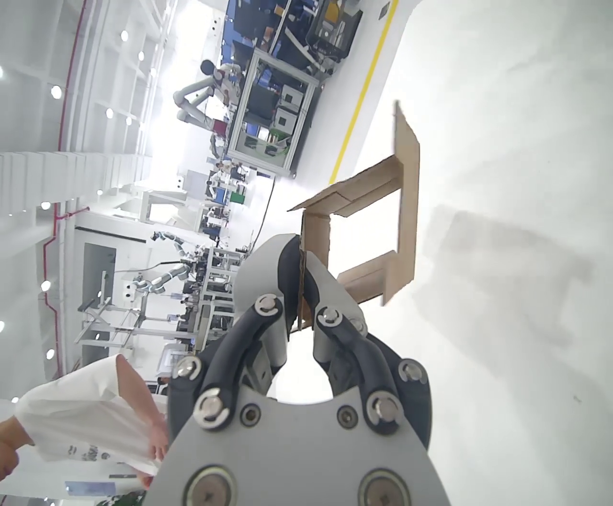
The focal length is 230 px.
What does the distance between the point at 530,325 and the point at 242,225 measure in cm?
633.6

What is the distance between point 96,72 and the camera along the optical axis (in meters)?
4.942

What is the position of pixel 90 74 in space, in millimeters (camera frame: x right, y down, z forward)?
(-4922, -4273, 4860)

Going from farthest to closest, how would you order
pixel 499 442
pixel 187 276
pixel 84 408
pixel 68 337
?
pixel 68 337 → pixel 187 276 → pixel 84 408 → pixel 499 442

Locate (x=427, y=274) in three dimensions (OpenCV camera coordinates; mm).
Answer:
(171, 24, 302)

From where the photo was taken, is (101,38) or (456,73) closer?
(456,73)

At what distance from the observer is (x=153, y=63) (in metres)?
6.039

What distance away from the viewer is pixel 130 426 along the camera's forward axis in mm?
722

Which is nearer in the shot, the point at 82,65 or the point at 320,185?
the point at 320,185

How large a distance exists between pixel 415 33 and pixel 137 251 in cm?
727.9

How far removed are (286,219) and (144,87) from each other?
679.8 centimetres

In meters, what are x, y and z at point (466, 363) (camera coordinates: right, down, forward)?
(0.178, 0.114, 0.234)

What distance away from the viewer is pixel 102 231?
5709 mm

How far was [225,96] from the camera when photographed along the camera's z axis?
10.640 feet

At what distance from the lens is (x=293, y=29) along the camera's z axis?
2.426m

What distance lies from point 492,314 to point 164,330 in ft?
15.253

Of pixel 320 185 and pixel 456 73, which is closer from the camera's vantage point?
pixel 456 73

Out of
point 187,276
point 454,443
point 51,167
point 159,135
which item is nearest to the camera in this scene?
point 454,443

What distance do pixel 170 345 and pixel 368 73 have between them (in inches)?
181.82

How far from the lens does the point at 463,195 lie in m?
0.275

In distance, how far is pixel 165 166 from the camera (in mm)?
6841

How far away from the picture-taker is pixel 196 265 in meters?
3.854

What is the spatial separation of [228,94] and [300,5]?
1.429 m
